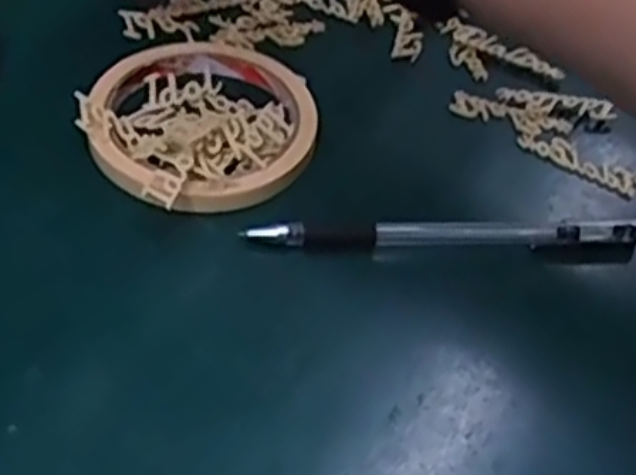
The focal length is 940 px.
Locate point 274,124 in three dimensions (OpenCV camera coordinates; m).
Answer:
(-0.018, -0.049, 0.405)

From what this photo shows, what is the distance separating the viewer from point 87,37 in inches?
17.43

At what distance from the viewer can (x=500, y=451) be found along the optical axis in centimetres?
32.3

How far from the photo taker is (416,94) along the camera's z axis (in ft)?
1.45

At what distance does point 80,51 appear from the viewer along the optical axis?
0.44 m

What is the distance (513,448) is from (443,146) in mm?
158

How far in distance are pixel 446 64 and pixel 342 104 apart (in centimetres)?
5.6

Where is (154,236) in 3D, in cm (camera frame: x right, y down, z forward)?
(-6.2, -0.1, 36.4)

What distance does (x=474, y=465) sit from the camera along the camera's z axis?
0.32 m

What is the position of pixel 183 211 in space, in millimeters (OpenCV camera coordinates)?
(-52, -10, 375)

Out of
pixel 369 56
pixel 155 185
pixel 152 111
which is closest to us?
pixel 155 185

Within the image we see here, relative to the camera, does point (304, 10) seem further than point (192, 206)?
Yes

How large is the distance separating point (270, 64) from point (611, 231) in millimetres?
167

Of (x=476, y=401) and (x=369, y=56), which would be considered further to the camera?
(x=369, y=56)

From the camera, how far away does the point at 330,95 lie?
443mm

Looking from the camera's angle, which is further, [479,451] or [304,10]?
[304,10]

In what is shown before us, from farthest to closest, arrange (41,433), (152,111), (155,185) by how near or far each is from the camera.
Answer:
(152,111), (155,185), (41,433)

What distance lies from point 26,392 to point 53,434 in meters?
0.02

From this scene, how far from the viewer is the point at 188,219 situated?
37.3 cm

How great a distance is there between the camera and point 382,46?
1.490 feet

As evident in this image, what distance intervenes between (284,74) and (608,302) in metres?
0.17

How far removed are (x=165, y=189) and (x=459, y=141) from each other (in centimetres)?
14.3

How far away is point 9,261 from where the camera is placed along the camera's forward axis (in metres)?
0.35
